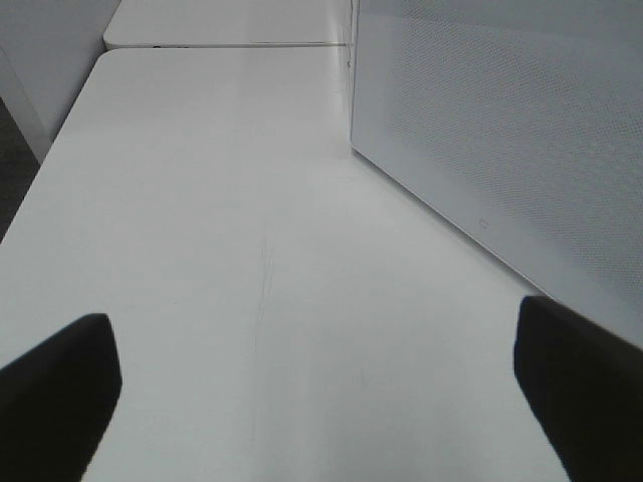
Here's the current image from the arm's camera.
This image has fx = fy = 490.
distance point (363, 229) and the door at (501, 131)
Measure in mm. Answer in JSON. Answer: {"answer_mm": 163}
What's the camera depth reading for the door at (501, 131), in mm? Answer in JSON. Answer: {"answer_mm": 383}
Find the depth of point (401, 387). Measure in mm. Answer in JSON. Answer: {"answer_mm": 379}
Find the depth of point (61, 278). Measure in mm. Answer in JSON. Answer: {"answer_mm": 454}
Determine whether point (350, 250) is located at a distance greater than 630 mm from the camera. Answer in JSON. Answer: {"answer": false}
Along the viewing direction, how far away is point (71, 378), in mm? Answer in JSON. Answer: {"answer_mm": 100}
